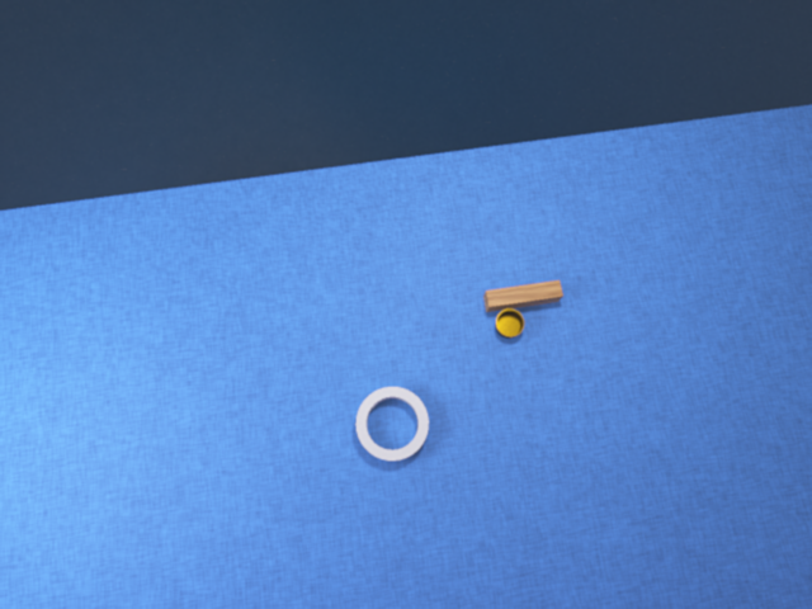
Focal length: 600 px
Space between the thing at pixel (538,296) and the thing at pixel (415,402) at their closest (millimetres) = 171
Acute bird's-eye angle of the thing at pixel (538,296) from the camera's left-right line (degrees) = 9
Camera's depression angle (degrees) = 75
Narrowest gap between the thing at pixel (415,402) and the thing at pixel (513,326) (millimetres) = 158
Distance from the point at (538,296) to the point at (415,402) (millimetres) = 245
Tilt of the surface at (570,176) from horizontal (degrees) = 0
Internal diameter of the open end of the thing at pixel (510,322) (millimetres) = 39
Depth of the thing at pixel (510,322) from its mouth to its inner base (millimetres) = 20
